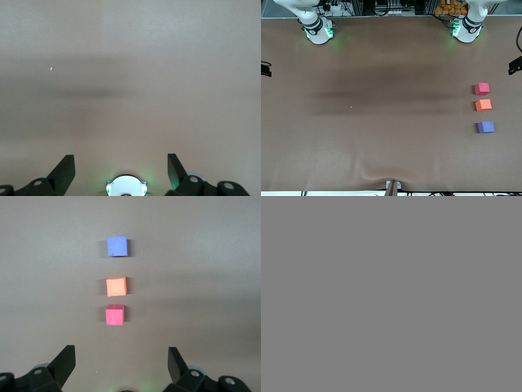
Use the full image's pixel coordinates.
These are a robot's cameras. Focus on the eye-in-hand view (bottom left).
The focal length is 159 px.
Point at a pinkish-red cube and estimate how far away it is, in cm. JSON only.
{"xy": [115, 315], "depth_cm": 56.3}
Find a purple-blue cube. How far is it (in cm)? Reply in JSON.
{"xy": [117, 246], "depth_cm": 51.1}
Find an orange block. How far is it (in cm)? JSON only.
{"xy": [115, 286], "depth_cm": 53.6}
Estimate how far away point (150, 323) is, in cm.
62.6
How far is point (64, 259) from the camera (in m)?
0.579
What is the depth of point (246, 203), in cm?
52.4
